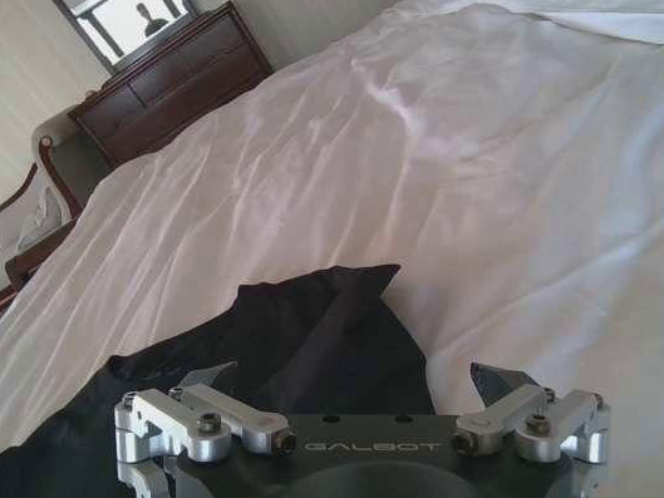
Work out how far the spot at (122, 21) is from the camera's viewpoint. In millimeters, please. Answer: 3039 millimeters
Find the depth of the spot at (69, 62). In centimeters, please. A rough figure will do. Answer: 312 centimeters
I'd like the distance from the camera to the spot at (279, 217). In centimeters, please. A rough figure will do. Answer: 60 centimeters
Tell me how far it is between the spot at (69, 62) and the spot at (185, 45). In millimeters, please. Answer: 927 millimeters
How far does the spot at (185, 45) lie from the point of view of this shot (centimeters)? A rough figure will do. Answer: 274 centimeters
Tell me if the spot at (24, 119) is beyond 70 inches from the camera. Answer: Yes
